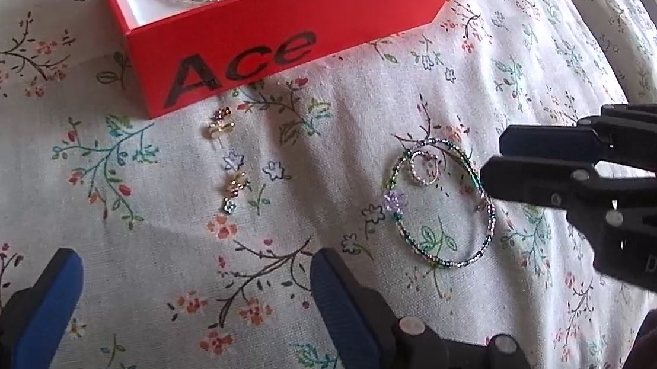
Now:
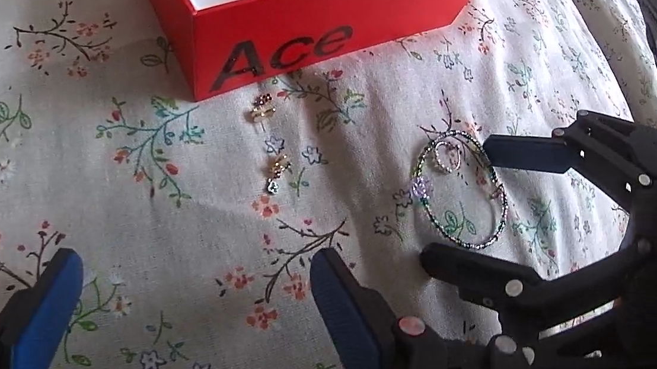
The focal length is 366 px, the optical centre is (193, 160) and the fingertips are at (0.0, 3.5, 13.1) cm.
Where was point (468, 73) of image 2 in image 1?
[450, 73]
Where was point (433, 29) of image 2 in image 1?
[411, 28]
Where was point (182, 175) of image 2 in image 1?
[135, 196]
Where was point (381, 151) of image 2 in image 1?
[349, 164]
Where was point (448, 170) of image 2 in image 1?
[425, 183]
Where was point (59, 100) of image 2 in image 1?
[18, 121]
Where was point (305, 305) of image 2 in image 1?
[262, 330]
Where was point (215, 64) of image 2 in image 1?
[164, 80]
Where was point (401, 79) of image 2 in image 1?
[372, 85]
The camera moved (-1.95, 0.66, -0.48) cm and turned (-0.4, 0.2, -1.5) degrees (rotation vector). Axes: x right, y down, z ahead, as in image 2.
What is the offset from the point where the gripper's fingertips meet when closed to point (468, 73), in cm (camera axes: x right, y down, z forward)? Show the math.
In image 1: (450, 73)
Lens distortion: too large to triangulate
Estimated depth ≈ 16.8 cm
Right of the camera ≈ 16.4 cm
Down from the camera ≈ -5.2 cm
Offset = (right, down, depth) − fingertips = (16.4, -5.2, 16.8) − (0.0, 3.5, 13.1) = (16.4, -8.7, 3.7) cm
Would the fingertips close on that exact spot? no
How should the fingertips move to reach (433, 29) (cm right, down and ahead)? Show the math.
In image 1: (411, 28)
Lens distortion: too large to triangulate
Estimated depth ≈ 17.7 cm
Right of the camera ≈ 14.6 cm
Down from the camera ≈ -8.0 cm
Offset = (right, down, depth) − fingertips = (14.6, -8.0, 17.7) − (0.0, 3.5, 13.1) = (14.6, -11.5, 4.6) cm
Would the fingertips close on that exact spot? no
